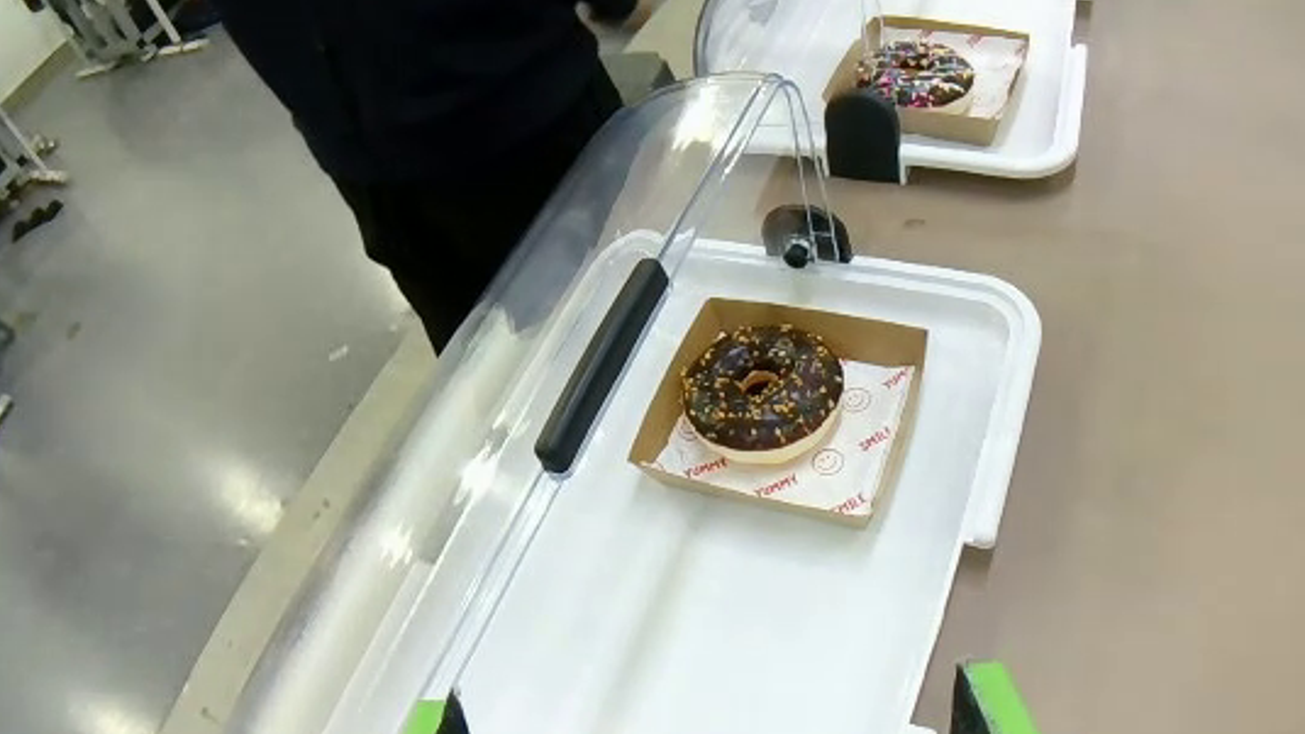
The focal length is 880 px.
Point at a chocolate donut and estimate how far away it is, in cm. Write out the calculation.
Location: (764, 388)
Edges: (684, 393), (840, 393)
Apparent size = 840 - 684 = 156 px
Actual size: about 8.8 cm
Distance = focal length * actual size / apparent size = 880 * 8.8 / 156 = 49.6 cm
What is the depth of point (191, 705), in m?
1.553
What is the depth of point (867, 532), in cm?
46.2
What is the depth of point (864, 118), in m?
0.584
